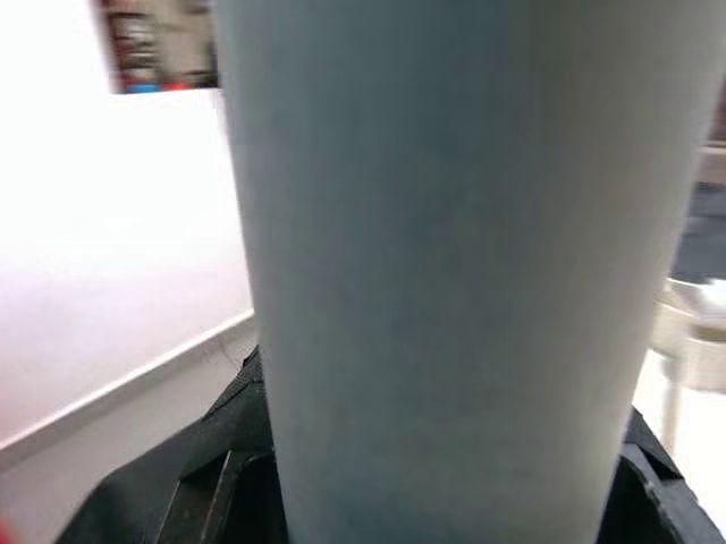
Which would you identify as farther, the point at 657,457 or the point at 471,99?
the point at 657,457

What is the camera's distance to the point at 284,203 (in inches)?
1.75

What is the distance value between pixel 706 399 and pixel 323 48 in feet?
1.022

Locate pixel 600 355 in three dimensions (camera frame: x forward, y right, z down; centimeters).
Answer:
(4.9, 2.6, 0.9)

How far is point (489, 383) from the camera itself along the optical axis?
49mm

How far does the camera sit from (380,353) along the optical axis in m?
0.048

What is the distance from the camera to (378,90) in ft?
0.124

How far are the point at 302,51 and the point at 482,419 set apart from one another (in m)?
0.042

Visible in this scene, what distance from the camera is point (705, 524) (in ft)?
0.198

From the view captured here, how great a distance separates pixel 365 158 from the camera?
0.131ft

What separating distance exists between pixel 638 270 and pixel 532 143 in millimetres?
18

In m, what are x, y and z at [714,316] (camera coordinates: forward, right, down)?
(0.285, 0.219, 0.030)

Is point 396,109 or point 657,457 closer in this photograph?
point 396,109

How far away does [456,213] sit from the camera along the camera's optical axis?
4.2 centimetres

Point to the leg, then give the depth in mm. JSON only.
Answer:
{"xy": [454, 273], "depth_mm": 44}

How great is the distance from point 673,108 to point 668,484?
0.052 meters

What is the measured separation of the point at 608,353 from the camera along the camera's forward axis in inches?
1.94
